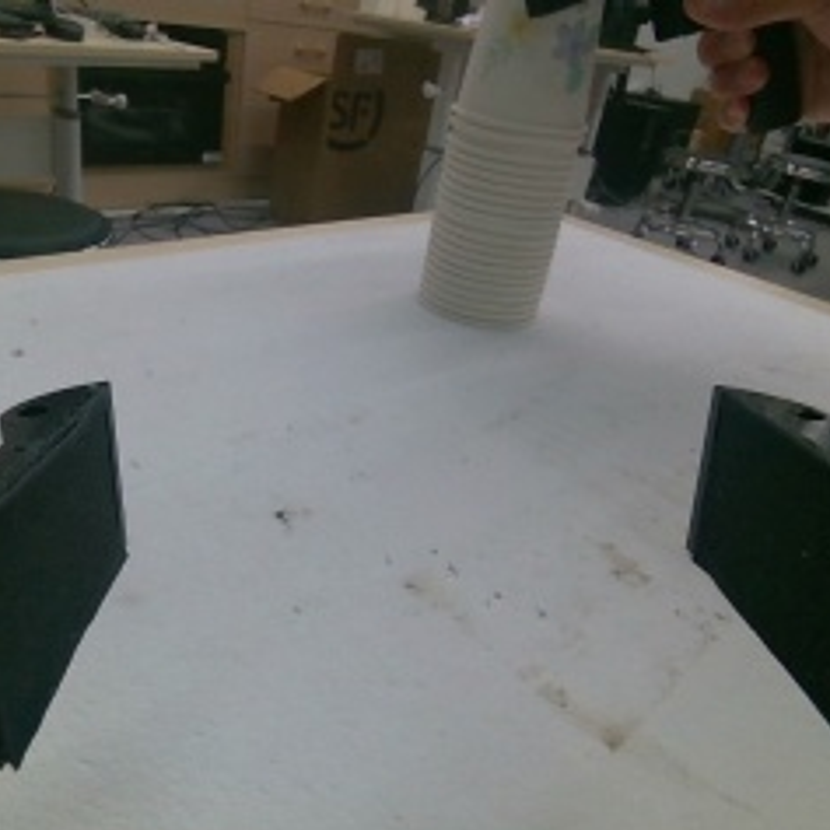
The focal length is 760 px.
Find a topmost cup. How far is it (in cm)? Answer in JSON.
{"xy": [527, 78], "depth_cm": 37.3}
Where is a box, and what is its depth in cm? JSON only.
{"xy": [351, 113], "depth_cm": 264.1}
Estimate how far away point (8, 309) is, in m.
0.369
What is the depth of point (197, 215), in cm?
286.0
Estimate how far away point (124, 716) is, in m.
0.180
